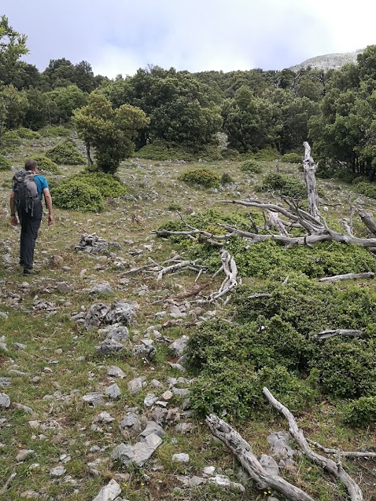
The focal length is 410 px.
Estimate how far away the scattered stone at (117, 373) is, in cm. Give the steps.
Edge pixels: (106, 370), (126, 375)
Physical span ~ 25.6 cm
Span in pixels = sqrt((126 - 106)**2 + (375 - 370)**2) = 21 px
Depth = focal length * physical span / span in pixels = 410 * 25.6 / 21 = 499.8 cm
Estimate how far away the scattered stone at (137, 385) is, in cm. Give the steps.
Edge pixels: (128, 389), (145, 378)
Physical span ~ 25.2 cm
Span in pixels = sqrt((145 - 128)**2 + (389 - 378)**2) = 20 px
Depth = focal length * physical span / span in pixels = 410 * 25.2 / 20 = 516.6 cm
